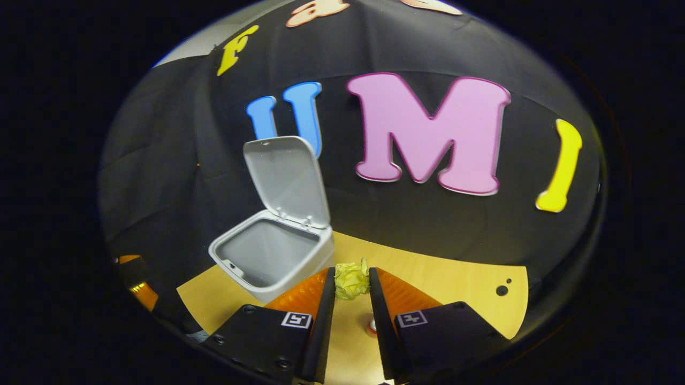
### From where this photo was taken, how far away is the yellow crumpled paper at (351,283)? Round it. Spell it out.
Eleven centimetres

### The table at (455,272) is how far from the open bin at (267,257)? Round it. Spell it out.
Fifty-eight centimetres

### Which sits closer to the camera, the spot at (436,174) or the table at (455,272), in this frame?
The spot at (436,174)

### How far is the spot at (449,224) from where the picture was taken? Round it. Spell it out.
Forty-one centimetres

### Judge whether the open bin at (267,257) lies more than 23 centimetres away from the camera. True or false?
True

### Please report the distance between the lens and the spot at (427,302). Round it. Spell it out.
Seven centimetres

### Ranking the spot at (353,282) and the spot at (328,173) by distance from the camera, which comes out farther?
The spot at (328,173)

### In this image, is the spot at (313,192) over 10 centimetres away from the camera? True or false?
True

